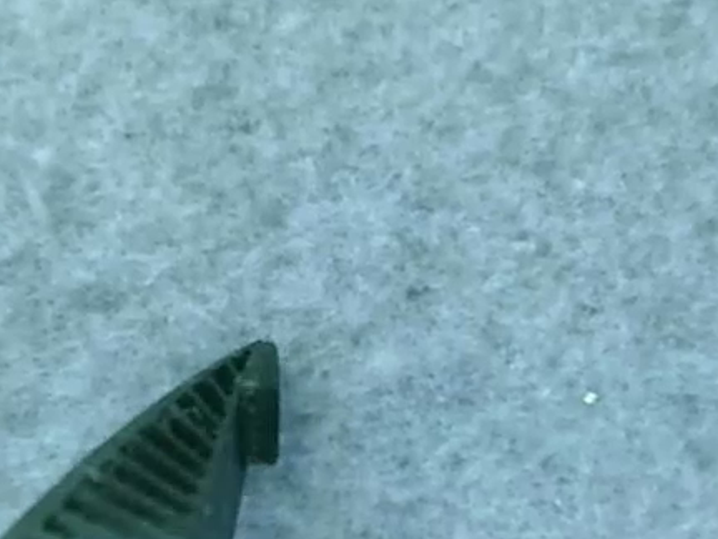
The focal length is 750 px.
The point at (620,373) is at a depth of 12.4 centimetres.
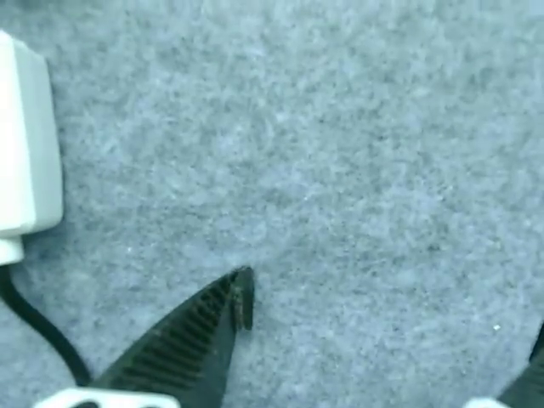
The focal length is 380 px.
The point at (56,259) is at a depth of 11.2 centimetres.
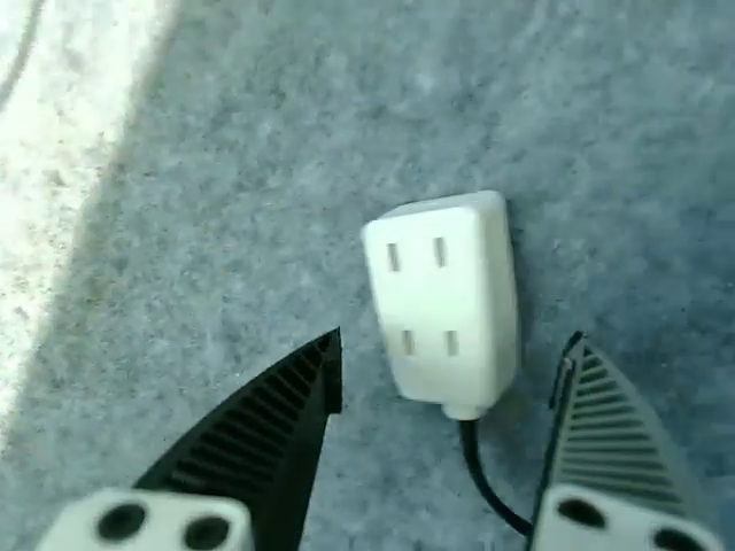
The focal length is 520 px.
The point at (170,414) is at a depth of 16.6 centimetres.
